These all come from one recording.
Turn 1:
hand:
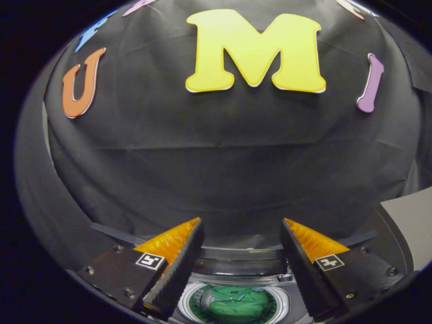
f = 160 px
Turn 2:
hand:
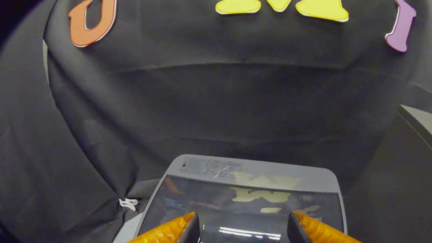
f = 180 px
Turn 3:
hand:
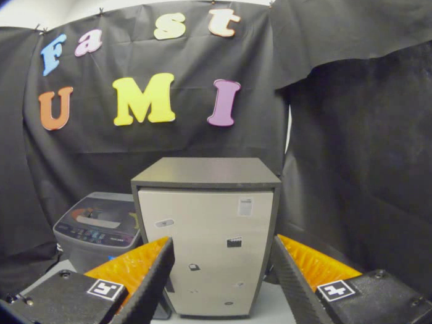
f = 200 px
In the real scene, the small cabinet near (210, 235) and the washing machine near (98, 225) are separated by 45.0 centimeters, point to point.
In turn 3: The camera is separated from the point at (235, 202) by 49.8 centimeters.
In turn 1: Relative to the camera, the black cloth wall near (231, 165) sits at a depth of 45.7 centimeters.
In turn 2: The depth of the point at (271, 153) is 66.4 centimeters.
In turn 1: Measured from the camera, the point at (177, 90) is 35.2 centimeters away.
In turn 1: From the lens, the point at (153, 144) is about 44.0 centimeters away.
